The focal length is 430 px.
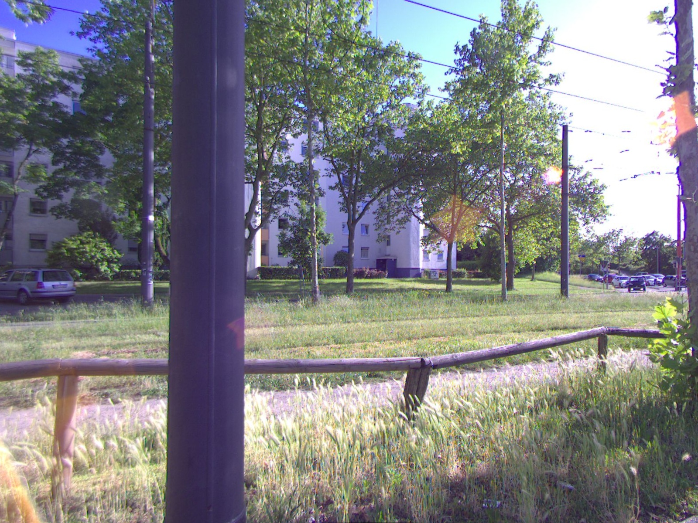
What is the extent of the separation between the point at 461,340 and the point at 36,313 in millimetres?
10943

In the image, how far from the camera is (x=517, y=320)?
1065cm

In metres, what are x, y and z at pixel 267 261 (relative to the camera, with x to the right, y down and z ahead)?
(-8.67, 0.04, 46.67)

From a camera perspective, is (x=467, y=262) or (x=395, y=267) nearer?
(x=395, y=267)

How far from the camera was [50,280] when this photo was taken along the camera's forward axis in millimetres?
18532

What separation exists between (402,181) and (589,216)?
1434cm

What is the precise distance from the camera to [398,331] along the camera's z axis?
9.01 meters

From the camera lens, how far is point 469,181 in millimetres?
33343

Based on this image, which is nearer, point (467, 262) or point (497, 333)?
point (497, 333)

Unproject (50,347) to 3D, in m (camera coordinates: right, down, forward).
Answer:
(-4.72, 1.31, 7.14)

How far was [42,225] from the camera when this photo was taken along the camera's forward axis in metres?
36.8

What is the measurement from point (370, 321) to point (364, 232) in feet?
138

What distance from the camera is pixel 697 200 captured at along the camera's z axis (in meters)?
4.17

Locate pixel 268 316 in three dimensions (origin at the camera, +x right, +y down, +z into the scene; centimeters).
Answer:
(-210, 138, 1140)

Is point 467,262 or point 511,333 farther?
point 467,262

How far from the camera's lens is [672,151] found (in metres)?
4.31

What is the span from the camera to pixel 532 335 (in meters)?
8.23

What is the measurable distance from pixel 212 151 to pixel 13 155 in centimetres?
4337

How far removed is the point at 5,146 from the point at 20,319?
24178 millimetres

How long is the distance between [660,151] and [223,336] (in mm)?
7293

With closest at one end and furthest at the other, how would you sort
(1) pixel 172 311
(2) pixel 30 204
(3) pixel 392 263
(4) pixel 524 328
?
(4) pixel 524 328
(1) pixel 172 311
(2) pixel 30 204
(3) pixel 392 263

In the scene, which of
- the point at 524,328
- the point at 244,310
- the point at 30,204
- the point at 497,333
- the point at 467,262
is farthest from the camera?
the point at 467,262

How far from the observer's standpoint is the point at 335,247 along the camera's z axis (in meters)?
50.9
